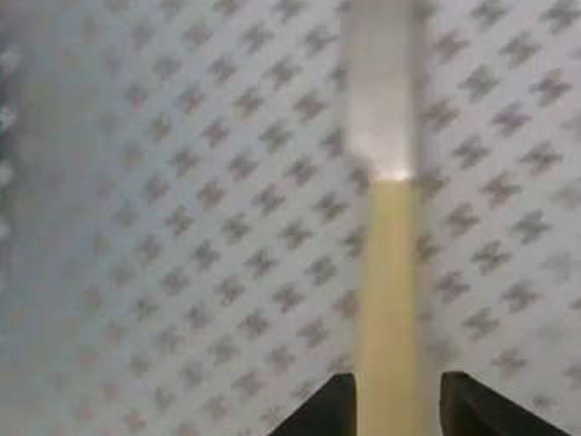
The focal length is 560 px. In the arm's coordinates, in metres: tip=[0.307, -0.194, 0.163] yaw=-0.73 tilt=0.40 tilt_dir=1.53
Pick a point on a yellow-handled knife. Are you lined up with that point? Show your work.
Yellow-handled knife: pixel (385, 282)
Going straight down, the gripper lands at: (415, 372)
Error right in the image ≈ -0.007 m
Error up in the image ≈ 0.022 m
Image right, in the arm's axes = (cos(yaw), sin(yaw)) = (cos(-0.73), sin(-0.73)) = (0.745, -0.667)
Image up, in the arm's axes = (-sin(yaw), cos(yaw)) = (0.667, 0.745)
Move = error right × image right + error up × image up = -0.007 × (0.745, -0.667) + 0.022 × (0.667, 0.745) = (0.009, 0.021) m
Goal = tip + move = (0.307, -0.194) + (0.009, 0.021) = (0.316, -0.173) m
Length of the move = √(0.009² + 0.021²) = 0.023 m
Lined up (within 0.02 m)? 0.023 ≥ 0.02, so no
